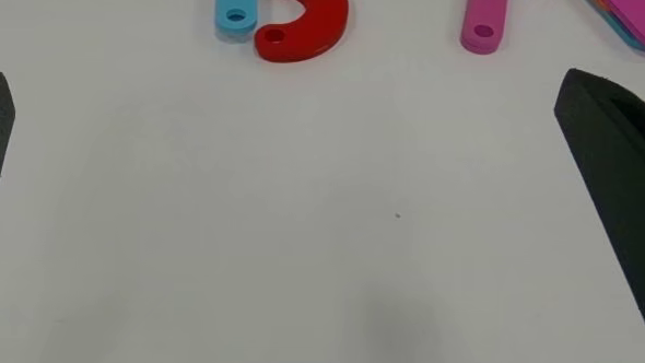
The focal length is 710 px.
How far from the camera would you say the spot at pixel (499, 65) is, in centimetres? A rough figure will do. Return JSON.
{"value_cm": 33}
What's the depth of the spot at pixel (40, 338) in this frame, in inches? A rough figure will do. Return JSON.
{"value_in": 9}
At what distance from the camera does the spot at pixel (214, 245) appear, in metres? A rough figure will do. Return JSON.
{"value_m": 0.26}
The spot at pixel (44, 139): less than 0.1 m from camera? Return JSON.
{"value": false}
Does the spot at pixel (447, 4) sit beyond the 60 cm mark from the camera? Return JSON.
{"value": false}
